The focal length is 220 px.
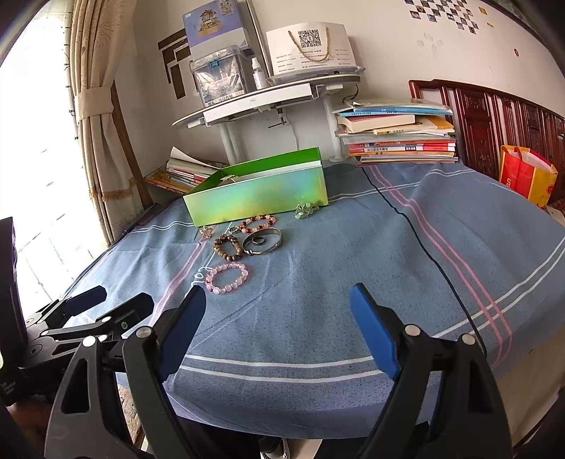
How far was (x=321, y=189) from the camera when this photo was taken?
14.29 inches

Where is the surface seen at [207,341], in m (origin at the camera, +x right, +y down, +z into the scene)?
(-0.070, 0.109, 0.184)

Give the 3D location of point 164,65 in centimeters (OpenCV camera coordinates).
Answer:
(-45.3, -64.5, 58.2)

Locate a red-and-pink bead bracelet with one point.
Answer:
[257, 222]

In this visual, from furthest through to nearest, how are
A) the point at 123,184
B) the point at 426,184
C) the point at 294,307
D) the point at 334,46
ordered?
the point at 123,184
the point at 334,46
the point at 426,184
the point at 294,307

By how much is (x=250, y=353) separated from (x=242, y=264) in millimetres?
136

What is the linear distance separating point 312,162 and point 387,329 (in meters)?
0.514

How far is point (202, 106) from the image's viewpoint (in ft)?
2.206

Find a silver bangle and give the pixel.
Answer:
(263, 240)

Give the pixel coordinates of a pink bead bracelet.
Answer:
[228,278]

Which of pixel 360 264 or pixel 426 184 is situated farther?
pixel 426 184

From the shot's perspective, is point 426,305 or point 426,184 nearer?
point 426,305

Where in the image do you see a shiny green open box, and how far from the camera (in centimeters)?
[257,197], 38.7 centimeters

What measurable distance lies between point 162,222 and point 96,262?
23.1 centimetres

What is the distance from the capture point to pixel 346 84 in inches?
15.63

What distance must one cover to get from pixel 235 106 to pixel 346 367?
0.488 metres

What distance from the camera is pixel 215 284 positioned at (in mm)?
260

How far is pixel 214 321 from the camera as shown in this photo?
8.14 inches

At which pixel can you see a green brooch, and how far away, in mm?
[305, 210], 359 mm

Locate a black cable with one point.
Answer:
(417, 232)

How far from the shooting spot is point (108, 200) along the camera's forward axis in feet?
1.566

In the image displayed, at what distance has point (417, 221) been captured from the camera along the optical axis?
259 mm

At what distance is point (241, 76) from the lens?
0.491 metres
